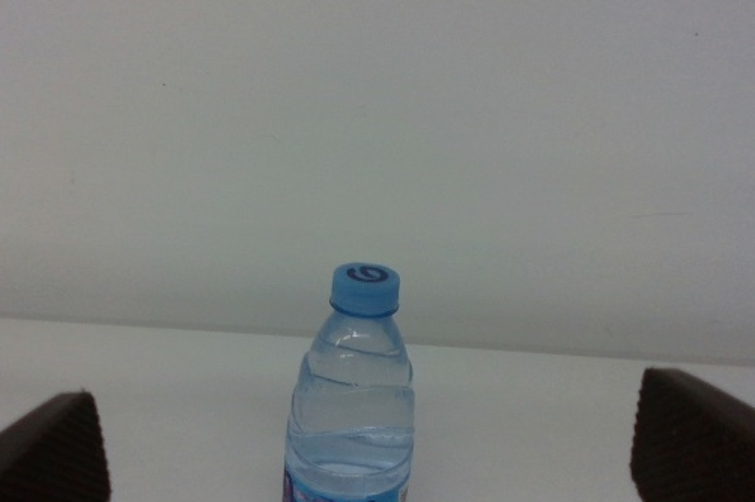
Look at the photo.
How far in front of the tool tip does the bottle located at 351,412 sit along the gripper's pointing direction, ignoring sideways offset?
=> 8.0 inches more.
